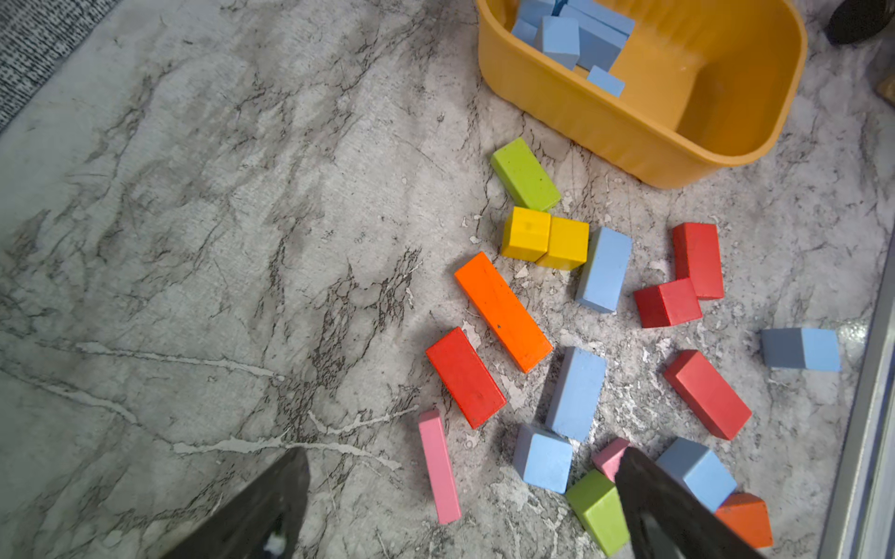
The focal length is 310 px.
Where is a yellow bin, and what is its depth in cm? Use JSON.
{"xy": [710, 63], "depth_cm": 29.0}
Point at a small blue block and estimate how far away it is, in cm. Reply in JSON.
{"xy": [688, 460], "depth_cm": 21.7}
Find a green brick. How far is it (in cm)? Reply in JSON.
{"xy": [529, 185], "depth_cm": 24.8}
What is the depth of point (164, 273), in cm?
22.6
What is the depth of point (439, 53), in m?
0.276
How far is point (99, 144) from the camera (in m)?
0.236
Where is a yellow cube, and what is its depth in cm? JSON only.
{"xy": [526, 229], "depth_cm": 22.7}
